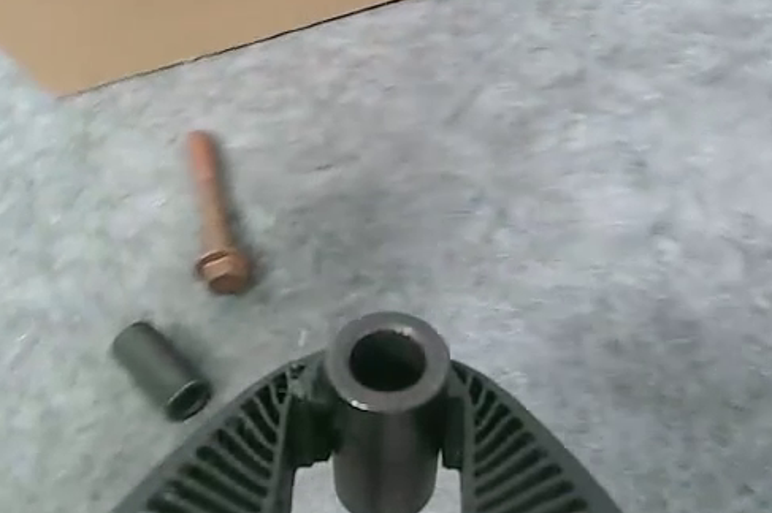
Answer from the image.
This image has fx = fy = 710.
At its longest, the loose sleeve @ (164, 369) measures roughly four centimetres.
The estimated width of the loose sleeve @ (164, 369) is two centimetres.
Out of the black sleeve @ (387, 369) and the loose sleeve @ (164, 369), the one further from the camera is the loose sleeve.
The loose bolt appears at a camera distance of twenty-seven centimetres.
